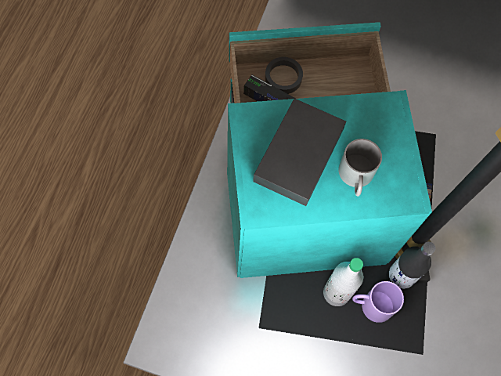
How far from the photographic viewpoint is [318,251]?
1716 mm

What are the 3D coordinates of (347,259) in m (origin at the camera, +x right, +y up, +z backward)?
(0.258, -0.191, -1.820)

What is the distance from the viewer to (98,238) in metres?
2.682

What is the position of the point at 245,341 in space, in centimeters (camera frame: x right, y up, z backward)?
(-1.4, -41.2, -182.5)

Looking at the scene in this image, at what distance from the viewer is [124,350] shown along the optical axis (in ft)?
8.294

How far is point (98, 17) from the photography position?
3.059m

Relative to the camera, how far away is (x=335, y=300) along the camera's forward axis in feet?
5.942

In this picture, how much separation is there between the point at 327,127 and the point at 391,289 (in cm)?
53.7

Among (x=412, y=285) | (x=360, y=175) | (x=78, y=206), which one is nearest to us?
(x=360, y=175)

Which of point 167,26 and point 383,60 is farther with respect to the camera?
point 167,26

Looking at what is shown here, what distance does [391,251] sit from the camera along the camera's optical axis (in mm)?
1792

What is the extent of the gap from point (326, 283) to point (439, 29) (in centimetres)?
95.9

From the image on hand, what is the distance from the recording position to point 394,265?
1803mm

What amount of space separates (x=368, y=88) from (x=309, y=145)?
1.173 ft

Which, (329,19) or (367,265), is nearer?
(367,265)

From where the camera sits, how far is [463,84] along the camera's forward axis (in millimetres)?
2143

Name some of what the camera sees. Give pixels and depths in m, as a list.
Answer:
- mug (360, 160): 1.552 m

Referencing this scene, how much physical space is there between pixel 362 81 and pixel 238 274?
61.7 centimetres
